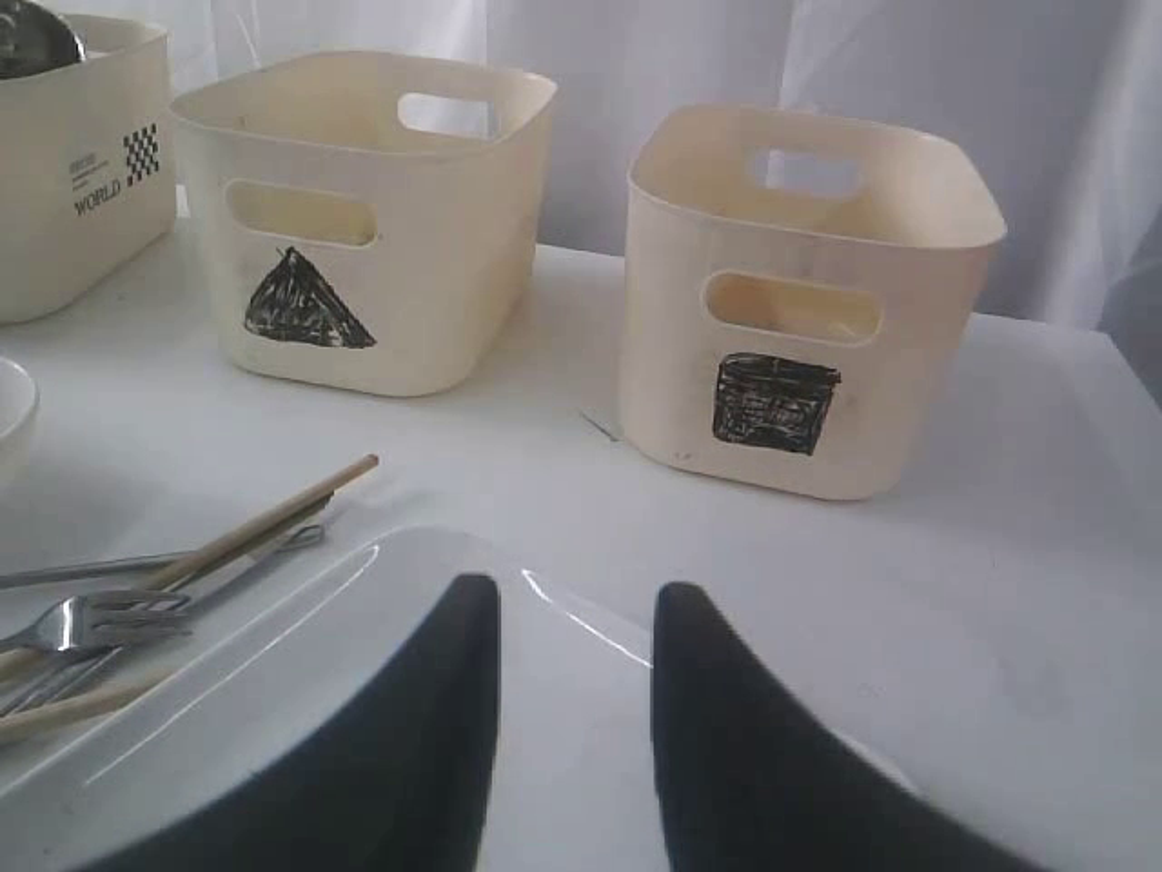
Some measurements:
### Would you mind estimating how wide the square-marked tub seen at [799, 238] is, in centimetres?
14.6 centimetres.

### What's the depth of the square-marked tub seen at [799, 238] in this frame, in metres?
0.349 metres.

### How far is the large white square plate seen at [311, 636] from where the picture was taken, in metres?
0.334 metres.

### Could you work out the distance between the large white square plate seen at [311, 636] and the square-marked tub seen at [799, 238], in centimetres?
23.9 centimetres.

